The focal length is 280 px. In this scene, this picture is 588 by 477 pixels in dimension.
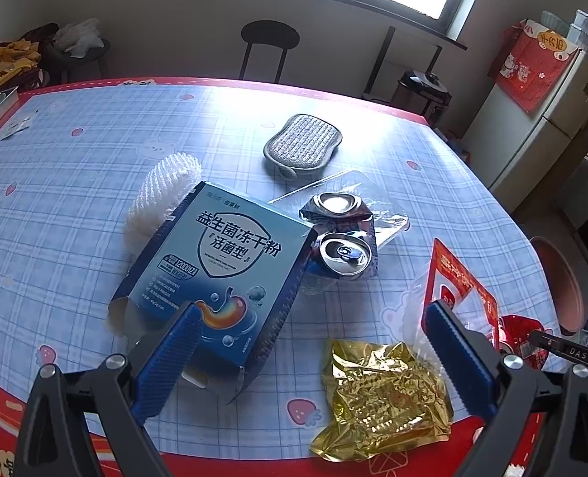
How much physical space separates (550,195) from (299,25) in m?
2.099

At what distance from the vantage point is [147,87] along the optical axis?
468 mm

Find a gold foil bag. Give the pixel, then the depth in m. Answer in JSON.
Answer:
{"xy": [382, 398], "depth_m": 0.207}

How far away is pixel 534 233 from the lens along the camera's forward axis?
1.723 m

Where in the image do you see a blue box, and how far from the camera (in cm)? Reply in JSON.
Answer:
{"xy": [219, 271], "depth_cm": 21.7}

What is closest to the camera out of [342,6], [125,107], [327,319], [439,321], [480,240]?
[439,321]

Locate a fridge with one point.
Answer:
(545,108)

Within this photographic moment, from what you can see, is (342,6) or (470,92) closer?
(342,6)

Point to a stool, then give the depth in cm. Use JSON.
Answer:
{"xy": [269, 39], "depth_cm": 91.9}

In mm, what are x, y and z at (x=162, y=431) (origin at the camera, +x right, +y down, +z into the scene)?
(-113, 161, 173)

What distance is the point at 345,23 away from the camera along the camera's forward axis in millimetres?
1033

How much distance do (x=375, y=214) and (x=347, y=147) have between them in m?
0.155

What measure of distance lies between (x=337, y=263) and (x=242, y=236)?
0.089m

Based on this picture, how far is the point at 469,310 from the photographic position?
0.801ft

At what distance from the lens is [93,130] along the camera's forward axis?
36.3 cm

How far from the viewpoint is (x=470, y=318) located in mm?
240

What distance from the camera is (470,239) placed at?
37.4 centimetres

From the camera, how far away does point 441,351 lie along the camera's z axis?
3.48 inches

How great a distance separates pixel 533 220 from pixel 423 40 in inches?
73.39

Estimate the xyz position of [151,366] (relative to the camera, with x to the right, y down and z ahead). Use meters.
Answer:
(-0.044, 0.039, 0.071)

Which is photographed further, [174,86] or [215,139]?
[174,86]
